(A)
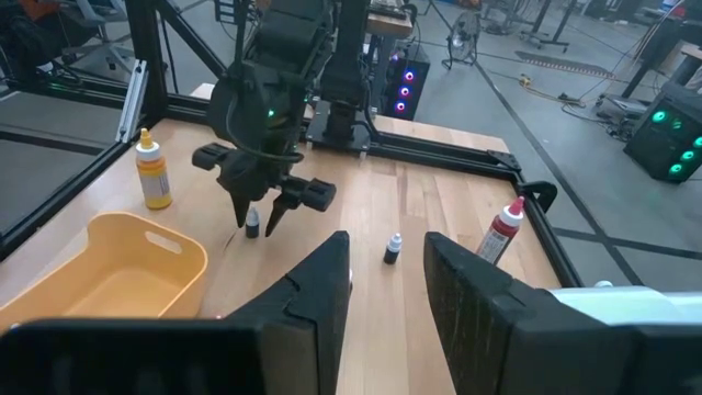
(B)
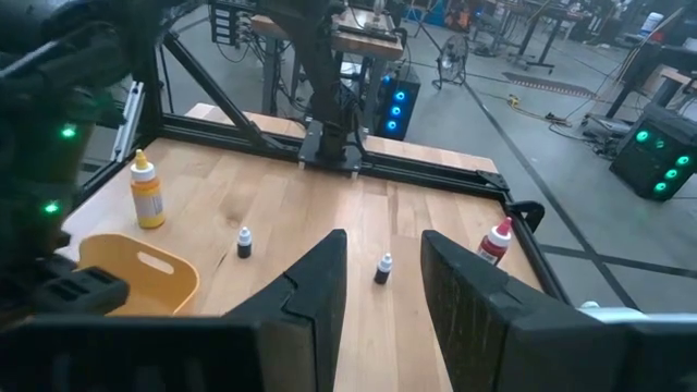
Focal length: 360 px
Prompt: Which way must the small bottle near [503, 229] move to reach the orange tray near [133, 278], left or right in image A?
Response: left

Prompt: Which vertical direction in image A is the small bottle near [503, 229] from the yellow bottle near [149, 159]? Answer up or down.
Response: down

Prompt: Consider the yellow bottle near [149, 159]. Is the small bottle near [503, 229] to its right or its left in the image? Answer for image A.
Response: right

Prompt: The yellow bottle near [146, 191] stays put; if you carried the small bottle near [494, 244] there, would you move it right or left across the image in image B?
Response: left

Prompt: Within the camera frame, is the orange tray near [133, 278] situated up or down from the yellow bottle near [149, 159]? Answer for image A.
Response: down

